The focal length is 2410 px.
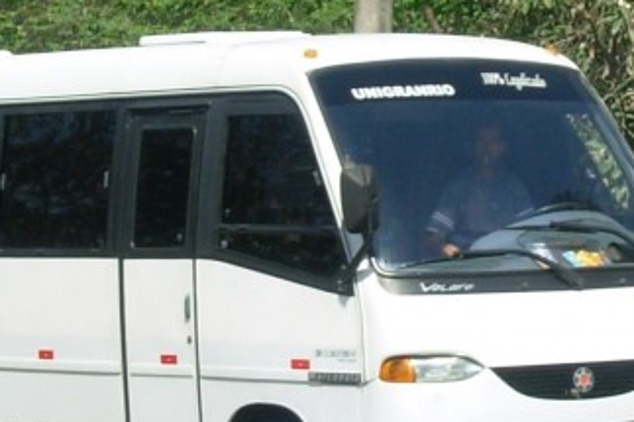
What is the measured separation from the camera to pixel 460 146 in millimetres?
12157

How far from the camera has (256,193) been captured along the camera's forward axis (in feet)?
40.6

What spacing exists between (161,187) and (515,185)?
200cm

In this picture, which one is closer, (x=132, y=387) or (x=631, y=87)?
(x=132, y=387)

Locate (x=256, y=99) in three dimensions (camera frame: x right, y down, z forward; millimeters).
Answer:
(-316, -580, 12487)

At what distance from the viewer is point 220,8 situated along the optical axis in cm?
4262

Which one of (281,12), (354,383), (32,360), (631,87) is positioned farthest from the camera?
(281,12)

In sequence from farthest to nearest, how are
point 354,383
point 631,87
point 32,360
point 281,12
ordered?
point 281,12
point 631,87
point 32,360
point 354,383

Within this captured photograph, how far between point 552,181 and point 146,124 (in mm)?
2327

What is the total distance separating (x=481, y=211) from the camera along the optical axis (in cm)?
1196

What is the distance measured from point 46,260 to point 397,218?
8.65ft

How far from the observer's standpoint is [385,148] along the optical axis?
12036 mm

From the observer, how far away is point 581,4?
77.9 ft

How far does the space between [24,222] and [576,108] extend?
10.8 feet

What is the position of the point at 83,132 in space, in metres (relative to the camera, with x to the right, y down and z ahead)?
(-1.32, -0.45, 13.62)

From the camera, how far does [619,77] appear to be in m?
23.7

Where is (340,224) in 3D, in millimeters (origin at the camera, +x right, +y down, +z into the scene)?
(115, 67, 11745)

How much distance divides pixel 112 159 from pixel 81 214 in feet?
1.23

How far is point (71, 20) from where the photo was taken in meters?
42.6

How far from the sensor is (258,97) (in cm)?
1247

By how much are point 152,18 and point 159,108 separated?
3056cm

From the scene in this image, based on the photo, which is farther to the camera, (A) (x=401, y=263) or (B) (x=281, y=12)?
(B) (x=281, y=12)

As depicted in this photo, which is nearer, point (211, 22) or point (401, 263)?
point (401, 263)
